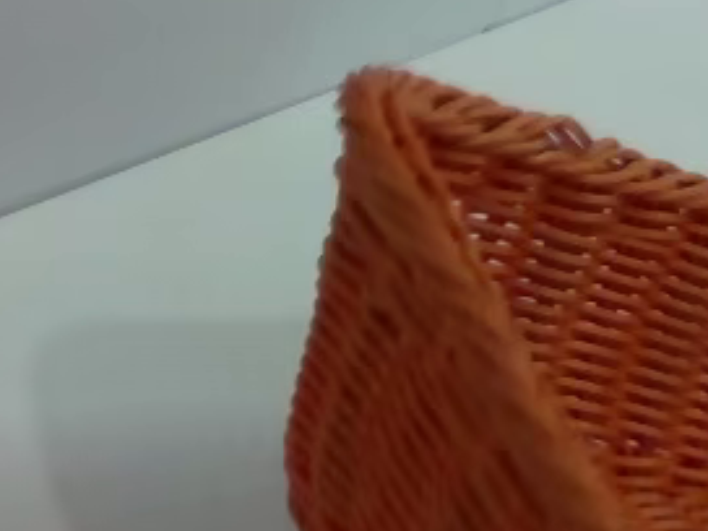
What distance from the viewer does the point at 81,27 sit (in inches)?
18.61

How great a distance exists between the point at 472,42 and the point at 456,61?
2.3cm

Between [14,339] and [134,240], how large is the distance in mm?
74

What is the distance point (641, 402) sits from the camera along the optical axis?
465 mm

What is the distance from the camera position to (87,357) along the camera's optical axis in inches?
18.49

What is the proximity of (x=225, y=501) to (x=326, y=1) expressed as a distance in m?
0.228

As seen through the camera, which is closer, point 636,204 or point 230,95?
point 636,204

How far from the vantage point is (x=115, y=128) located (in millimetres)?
531

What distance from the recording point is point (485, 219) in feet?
1.371

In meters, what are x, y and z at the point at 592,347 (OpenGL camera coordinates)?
(0.066, -0.023, -0.449)

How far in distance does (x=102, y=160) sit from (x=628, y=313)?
193 mm

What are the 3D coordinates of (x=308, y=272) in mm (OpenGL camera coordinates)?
(-16, -2, -558)

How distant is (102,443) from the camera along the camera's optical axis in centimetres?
44.3

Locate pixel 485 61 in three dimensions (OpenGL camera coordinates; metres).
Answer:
(0.061, 0.095, -0.739)

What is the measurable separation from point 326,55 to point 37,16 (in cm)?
19.8

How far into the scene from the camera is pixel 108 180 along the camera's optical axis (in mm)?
547

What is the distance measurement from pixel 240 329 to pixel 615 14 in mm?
400

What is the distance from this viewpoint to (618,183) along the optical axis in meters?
0.424

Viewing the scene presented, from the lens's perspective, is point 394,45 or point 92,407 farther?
point 394,45

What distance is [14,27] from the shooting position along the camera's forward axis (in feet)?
1.461
